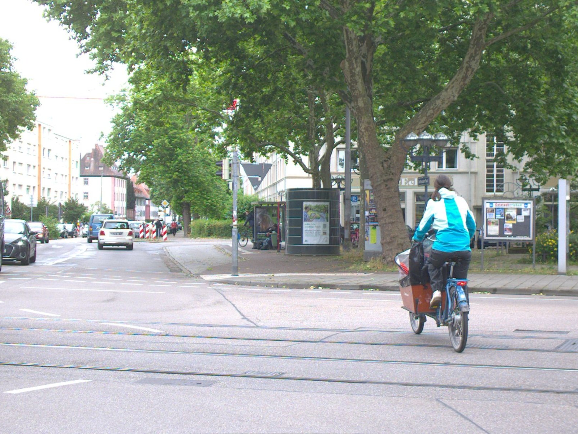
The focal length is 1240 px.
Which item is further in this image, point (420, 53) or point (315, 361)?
point (420, 53)

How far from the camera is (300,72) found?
5312 centimetres

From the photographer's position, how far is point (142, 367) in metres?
11.1

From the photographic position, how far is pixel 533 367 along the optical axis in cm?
1147

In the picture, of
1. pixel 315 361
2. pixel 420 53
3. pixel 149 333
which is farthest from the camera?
pixel 420 53

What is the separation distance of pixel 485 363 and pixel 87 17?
24.9m

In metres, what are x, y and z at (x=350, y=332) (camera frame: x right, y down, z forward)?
(0.72, 1.33, 14.39)

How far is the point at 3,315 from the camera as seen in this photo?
644 inches

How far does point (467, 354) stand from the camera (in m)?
12.2

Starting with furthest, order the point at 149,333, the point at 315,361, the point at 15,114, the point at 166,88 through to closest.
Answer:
1. the point at 15,114
2. the point at 166,88
3. the point at 149,333
4. the point at 315,361

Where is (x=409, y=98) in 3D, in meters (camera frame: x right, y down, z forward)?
(5.05, -4.92, 51.87)

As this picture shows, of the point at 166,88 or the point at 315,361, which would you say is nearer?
the point at 315,361

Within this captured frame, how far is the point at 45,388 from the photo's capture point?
9.88 m

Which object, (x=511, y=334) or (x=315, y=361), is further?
(x=511, y=334)

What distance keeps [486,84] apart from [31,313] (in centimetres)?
2876

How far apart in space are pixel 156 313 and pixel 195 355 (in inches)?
213

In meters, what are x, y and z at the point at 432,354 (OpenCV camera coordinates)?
(1.42, 1.35, 12.25)

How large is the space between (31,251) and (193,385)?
1147 inches

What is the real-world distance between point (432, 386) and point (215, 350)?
3.02m

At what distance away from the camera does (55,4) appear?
1300 inches

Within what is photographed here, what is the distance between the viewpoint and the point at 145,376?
1052cm

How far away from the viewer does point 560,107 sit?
4272 centimetres

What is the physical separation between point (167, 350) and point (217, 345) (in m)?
0.58
